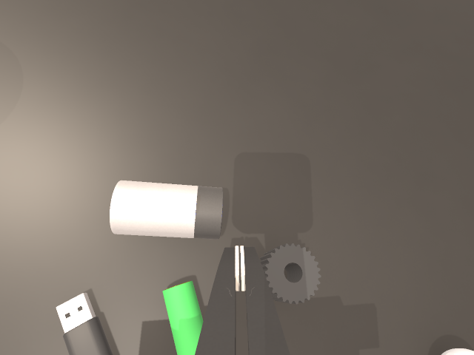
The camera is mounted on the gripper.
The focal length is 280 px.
In the end effector frame, the vertical misalignment between the approach axis and the gear at (295, 271) is 1.5cm down.
Measured in the wrist cam image, the USB stick at (82, 328)'s vertical distance from the end effector's aim line is 2.8cm down.
The lateral move that lines the hand up with the battery at (184, 316) is 2.4cm to the left.
The approach-axis offset between the TCP and the battery at (166, 210) is 0.7cm.
In this image, the USB stick at (82, 328) sits on the gripper's left.
The camera sees the battery at (184, 316) at a depth of 12.1cm.
Depth-wise, along the approach, point (335, 312) lies in front of the fingers by 0.8cm.
